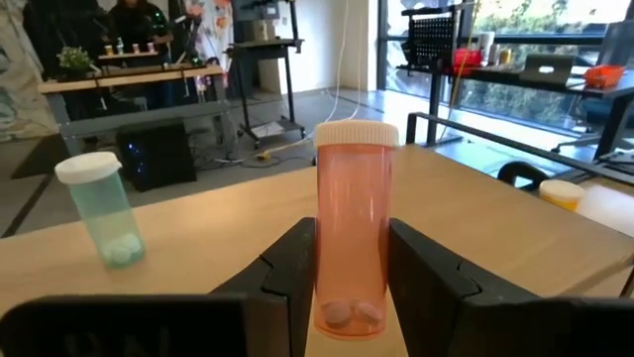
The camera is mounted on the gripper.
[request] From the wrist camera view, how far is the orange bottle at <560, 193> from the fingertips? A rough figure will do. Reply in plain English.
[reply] Distance is 39 cm.
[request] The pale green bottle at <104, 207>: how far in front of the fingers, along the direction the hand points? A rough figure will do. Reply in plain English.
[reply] Around 6 cm forward.
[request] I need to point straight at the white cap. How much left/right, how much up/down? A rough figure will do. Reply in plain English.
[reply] 0 cm right and 4 cm up to line up with the white cap.
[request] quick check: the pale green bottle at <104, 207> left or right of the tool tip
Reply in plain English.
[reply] The pale green bottle at <104, 207>? left.
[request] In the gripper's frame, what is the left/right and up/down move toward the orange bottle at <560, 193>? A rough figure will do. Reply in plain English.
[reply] To center the orange bottle at <560, 193> on the tool axis, the gripper moves 28 cm right and 9 cm down.
